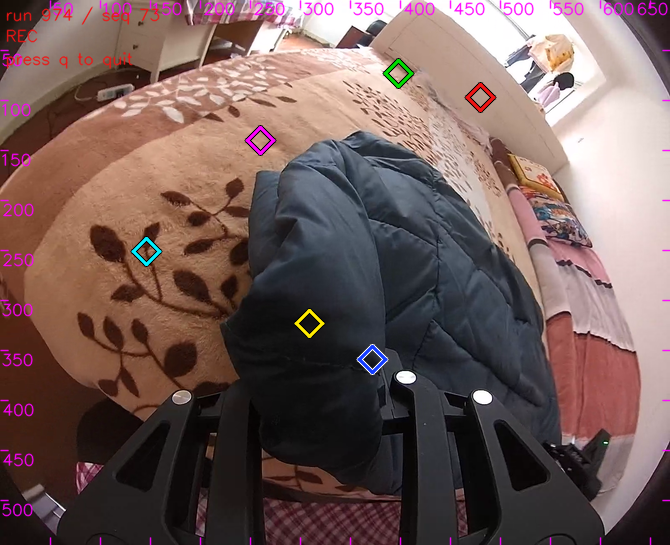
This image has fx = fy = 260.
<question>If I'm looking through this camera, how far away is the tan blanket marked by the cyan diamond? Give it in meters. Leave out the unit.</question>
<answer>0.141</answer>
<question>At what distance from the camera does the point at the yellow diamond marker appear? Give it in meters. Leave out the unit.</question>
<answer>0.072</answer>
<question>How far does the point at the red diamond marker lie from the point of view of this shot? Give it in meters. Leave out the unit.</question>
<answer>1.254</answer>
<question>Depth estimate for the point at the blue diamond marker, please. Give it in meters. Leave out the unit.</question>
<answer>0.076</answer>
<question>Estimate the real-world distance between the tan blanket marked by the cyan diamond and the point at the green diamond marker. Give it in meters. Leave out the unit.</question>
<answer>1.488</answer>
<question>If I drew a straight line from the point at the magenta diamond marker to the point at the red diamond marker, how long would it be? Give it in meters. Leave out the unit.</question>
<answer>1.830</answer>
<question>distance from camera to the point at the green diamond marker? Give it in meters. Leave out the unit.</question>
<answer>1.068</answer>
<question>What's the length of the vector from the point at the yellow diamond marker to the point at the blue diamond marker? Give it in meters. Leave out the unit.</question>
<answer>0.023</answer>
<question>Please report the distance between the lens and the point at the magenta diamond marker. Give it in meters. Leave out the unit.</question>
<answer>0.253</answer>
